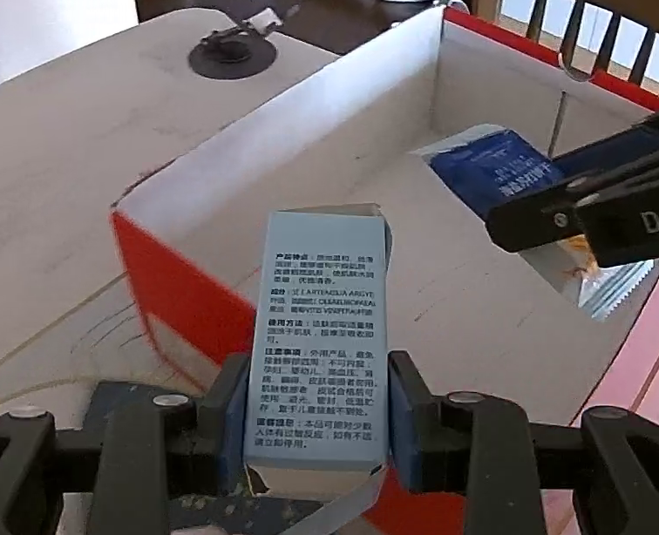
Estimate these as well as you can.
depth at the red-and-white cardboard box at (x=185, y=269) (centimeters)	26.4
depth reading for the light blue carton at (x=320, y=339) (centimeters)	13.8
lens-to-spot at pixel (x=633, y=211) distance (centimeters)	14.4
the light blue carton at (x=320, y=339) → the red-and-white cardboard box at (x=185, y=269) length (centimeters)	13.9
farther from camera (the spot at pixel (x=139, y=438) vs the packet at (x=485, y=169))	packet at (x=485, y=169)
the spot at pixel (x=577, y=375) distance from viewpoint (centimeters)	35.0
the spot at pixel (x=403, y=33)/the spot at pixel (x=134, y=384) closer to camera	spot at pixel (x=134, y=384)
